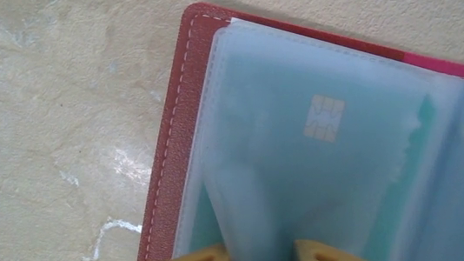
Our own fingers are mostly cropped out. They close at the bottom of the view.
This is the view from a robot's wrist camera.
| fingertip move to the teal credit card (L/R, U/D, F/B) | Right: 2.3 cm, then up: 2.4 cm, then forward: 1.2 cm |
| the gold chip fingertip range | 4.2 cm |
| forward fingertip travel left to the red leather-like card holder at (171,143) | 1.9 cm |
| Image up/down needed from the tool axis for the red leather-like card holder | Up |
